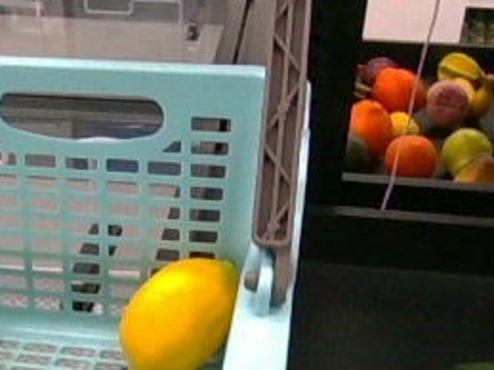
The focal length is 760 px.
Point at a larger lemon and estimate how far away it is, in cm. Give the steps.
Location: (176, 317)
Edge pixels: (130, 367), (232, 265)
Size in pixels = sqrt((232 - 130)^2 + (367 - 265)^2) = 144 px
Real size: about 8.8 cm
Depth = focal length * real size / size in pixels = 760 * 8.8 / 144 = 46.4 cm
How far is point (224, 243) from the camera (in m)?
0.488
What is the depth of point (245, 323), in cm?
22.5
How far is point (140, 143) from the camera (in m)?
0.468
